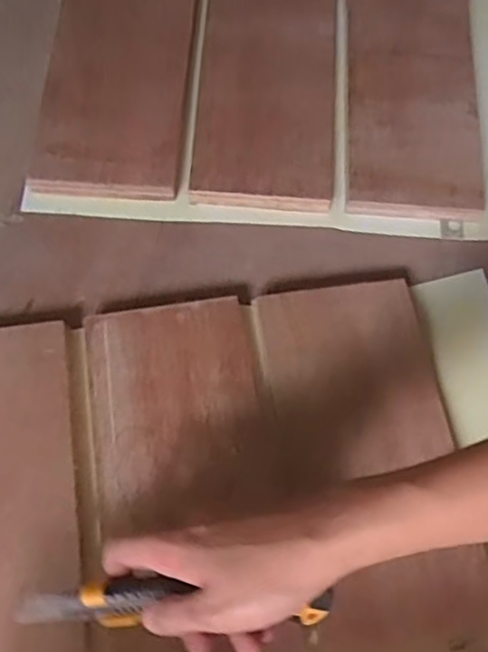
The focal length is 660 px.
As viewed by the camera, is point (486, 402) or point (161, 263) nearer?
point (486, 402)

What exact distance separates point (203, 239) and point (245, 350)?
0.376 feet

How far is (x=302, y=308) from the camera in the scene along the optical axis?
0.500m

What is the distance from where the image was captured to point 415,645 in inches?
15.75

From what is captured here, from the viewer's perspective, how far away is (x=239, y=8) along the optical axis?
2.047ft

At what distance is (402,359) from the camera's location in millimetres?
493

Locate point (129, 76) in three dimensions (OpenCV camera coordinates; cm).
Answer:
(-9.8, -21.3, 59.0)

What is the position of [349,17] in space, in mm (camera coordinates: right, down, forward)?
(96, -278, 621)

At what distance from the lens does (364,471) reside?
0.441 metres

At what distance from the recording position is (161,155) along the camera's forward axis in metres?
0.563

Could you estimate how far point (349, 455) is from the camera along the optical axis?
44.6cm

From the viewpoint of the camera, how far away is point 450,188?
0.559 m

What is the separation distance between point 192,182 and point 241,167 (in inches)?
1.74

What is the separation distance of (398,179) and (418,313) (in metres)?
0.121

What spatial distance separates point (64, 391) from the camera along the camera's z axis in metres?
0.469

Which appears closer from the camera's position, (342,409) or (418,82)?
(342,409)

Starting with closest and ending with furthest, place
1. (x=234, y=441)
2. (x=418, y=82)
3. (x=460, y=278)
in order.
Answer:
(x=234, y=441), (x=460, y=278), (x=418, y=82)

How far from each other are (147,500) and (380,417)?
0.174 metres

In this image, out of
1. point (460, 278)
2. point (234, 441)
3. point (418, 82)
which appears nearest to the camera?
point (234, 441)

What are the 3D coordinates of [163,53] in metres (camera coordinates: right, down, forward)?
(-0.070, -0.236, 0.601)

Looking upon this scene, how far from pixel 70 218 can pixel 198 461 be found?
0.783ft

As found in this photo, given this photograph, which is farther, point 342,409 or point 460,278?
point 460,278

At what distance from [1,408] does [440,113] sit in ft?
1.446
